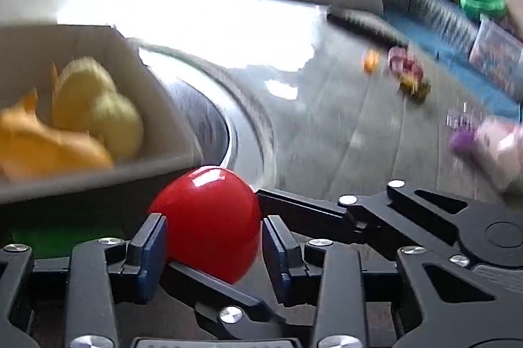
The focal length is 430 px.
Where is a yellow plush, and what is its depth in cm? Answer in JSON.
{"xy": [99, 114], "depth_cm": 27.4}
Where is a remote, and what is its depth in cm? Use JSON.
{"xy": [363, 26], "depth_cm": 72.9}
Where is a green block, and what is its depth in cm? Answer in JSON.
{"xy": [59, 237], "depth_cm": 20.2}
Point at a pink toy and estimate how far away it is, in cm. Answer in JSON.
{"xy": [518, 154], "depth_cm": 39.7}
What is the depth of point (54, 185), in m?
0.192
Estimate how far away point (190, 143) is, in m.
0.247
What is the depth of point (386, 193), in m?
0.191
